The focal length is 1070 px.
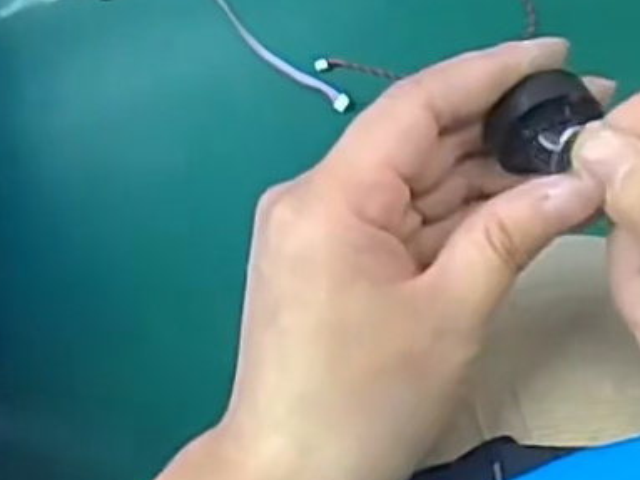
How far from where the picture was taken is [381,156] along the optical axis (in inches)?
9.77

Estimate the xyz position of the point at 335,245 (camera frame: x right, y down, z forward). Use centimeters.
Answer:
(0.4, 0.1, 24.1)

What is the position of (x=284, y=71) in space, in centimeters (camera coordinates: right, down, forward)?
(-1.6, -8.0, 50.7)

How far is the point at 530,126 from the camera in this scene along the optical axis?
267 mm

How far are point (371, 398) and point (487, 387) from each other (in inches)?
2.47

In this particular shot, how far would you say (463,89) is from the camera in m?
0.257

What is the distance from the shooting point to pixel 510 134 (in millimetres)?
268

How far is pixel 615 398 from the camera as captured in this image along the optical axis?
280 millimetres

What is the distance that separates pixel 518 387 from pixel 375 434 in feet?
0.207

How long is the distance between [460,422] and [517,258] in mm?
52

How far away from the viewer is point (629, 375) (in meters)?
0.284

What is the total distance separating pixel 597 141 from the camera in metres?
0.262

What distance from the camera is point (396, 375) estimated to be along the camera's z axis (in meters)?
0.243

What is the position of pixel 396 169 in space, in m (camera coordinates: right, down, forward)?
(0.018, -0.017, 0.251)

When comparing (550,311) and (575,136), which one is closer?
(575,136)

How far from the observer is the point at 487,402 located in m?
0.289

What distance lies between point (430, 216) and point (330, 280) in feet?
0.175
